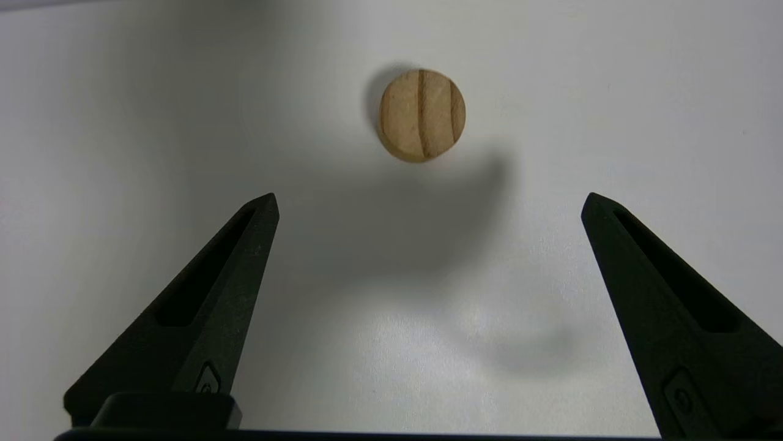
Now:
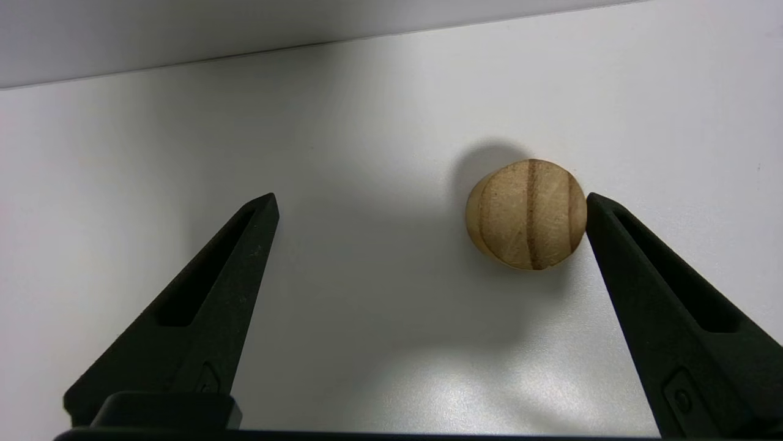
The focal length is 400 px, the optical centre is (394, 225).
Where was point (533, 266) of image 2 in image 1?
[424, 153]
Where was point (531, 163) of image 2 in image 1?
[420, 72]
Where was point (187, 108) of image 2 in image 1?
[132, 38]
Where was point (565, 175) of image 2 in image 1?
[447, 82]
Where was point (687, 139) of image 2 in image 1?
[558, 64]
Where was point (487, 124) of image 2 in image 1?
[395, 51]
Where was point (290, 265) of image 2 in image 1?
[231, 171]
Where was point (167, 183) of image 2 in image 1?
[118, 105]
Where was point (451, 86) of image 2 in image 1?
[364, 20]
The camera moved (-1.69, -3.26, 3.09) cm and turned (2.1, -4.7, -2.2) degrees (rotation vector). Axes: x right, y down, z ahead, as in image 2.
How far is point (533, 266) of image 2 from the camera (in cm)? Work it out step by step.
In image 1: (424, 153)
Lens distortion: small
Corrected for the turn = (424, 153) rotated by (-2.1, 4.7, 2.2) degrees = (459, 169)
Disparity in y = 169 - 266 = -97 px
Pixels from centre = 169 - 225 = -56 px
Depth = (focal length * move down - pixels from centre * move ahead) / disparity = (400 * (-3.26) - (-56) * 3.09) / (-97) = (-1304 - (-173.04)) / (-97) = -1130.96 / (-97) = 11.7 cm
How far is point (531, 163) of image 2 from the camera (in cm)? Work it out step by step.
In image 1: (420, 72)
Lens distortion: small
Corrected for the turn = (420, 72) rotated by (-2.1, 4.7, 2.2) degrees = (458, 89)
Disparity in y = 89 - 163 = -74 px
Pixels from centre = 89 - 225 = -136 px
Depth = (focal length * move down - pixels from centre * move ahead) / disparity = (400 * (-3.26) - (-136) * 3.09) / (-74) = (-1304 - (-420.24)) / (-74) = -883.76 / (-74) = 11.9 cm
